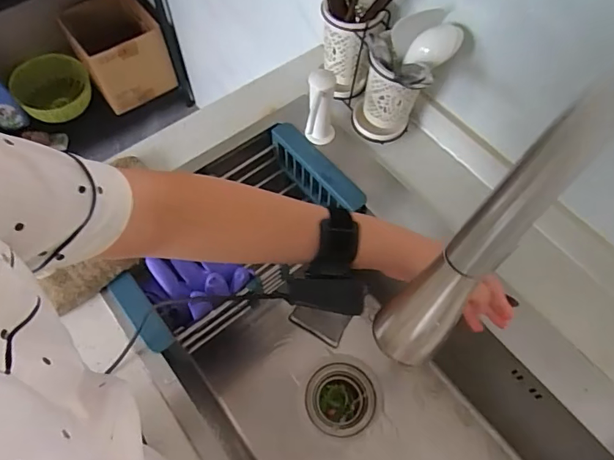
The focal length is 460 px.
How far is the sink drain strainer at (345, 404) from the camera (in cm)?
74.8
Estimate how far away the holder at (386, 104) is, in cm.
67.7
